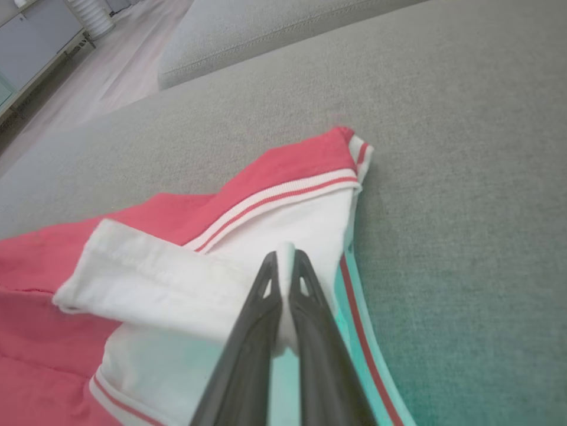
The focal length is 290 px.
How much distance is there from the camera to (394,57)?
241 mm

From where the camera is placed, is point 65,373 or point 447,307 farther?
point 65,373

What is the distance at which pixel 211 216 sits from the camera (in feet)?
0.55

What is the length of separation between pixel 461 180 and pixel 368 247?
61 millimetres

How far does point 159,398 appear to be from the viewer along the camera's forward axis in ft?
0.43

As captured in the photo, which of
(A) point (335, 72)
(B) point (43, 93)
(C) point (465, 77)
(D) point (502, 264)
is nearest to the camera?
(D) point (502, 264)

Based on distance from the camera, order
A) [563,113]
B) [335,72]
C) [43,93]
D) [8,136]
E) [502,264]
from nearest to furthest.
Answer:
[502,264]
[563,113]
[335,72]
[8,136]
[43,93]

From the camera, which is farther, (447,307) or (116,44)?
(116,44)

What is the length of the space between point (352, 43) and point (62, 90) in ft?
8.60

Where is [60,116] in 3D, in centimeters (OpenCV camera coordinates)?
(-137.8, -59.4, 180.4)

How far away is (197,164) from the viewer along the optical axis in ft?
0.80

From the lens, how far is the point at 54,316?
7.13 inches

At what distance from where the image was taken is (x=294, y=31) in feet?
1.61

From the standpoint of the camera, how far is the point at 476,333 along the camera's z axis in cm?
11.5

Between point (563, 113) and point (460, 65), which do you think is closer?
point (563, 113)

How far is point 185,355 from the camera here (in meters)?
0.13

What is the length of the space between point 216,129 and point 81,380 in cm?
21.2

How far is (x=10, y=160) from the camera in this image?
5.494 feet

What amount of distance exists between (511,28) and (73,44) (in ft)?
10.52

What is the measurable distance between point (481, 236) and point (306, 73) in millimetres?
208

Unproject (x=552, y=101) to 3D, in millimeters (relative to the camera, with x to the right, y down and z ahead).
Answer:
(153, -63, 164)

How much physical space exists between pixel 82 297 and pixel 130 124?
298mm

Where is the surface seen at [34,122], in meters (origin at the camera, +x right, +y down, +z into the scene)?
(-1.676, -0.609, 1.949)
